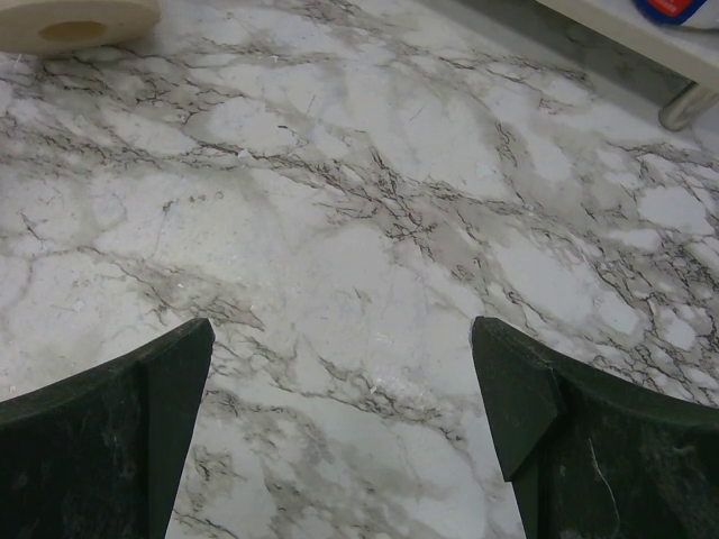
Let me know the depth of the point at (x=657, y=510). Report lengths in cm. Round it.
Approximately 6 cm.
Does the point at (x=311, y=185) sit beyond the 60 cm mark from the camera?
No.
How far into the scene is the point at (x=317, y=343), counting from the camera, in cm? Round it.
28 cm from the camera.
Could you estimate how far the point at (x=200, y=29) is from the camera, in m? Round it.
I'd say 0.36 m.
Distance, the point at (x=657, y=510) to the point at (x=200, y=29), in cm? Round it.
About 41 cm.
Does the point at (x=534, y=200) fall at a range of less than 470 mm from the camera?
Yes.
